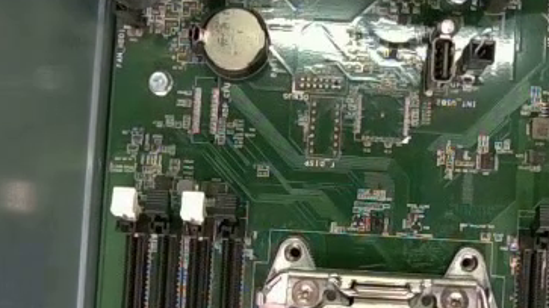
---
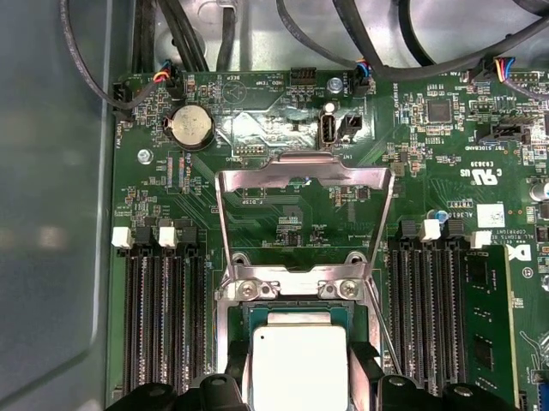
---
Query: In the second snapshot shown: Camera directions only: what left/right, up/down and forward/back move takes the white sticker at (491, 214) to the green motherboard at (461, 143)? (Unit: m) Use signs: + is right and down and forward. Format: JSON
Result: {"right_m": -0.012, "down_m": -0.035, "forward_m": 0.004}
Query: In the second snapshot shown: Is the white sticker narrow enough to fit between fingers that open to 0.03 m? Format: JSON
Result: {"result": true}
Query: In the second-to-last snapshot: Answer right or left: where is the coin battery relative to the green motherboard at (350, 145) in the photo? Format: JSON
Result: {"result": "left"}
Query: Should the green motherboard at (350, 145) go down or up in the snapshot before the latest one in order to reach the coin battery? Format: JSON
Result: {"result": "up"}
